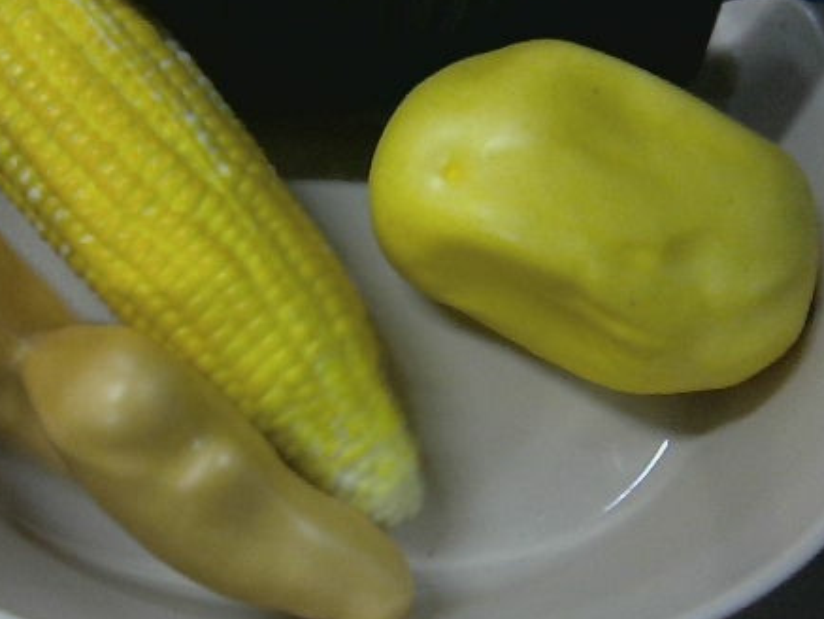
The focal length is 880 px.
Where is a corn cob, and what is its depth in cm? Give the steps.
Pixel: (76, 104)
Edges: (63, 253), (224, 108)
Span in the image = √((224 - 63)² + (253 - 108)²) = 217 px
Actual span ≈ 4.4 cm
Depth = focal length × actual span / span in the image = 880 × 4.4 / 217 = 17.8 cm
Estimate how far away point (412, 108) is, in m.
0.179
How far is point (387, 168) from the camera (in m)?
0.178
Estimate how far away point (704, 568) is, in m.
0.164
